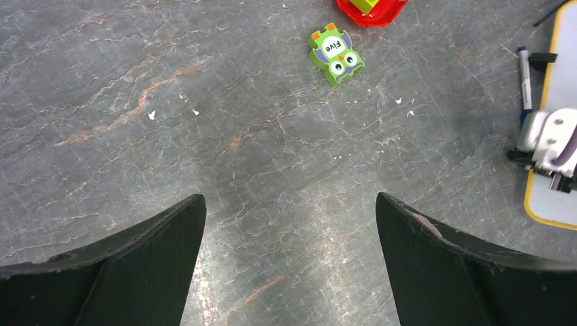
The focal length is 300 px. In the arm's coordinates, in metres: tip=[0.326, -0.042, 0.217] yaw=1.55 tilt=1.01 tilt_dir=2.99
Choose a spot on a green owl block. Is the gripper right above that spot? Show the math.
Green owl block: at (333, 56)
Going straight down, the gripper lands at: (254, 198)
Offset right in the image: about 0.094 m
Offset up in the image: about 0.176 m
Image right, in the arm's axes = (cos(yaw), sin(yaw)) = (cos(1.55), sin(1.55)) = (0.021, 1.000)
Image up, in the arm's axes = (-sin(yaw), cos(yaw)) = (-1.000, 0.021)
Move = offset right * image right + offset up * image up = 0.094 * (0.021, 1.000) + 0.176 * (-1.000, 0.021) = (-0.174, 0.098) m
New position = tip + move = (0.326, -0.042) + (-0.174, 0.098) = (0.152, 0.056) m
Distance to move = sqrt((-0.174)^2 + 0.098^2) = 0.200 m
Lined up (within 0.02 m)? 0.200 >= 0.02, so no
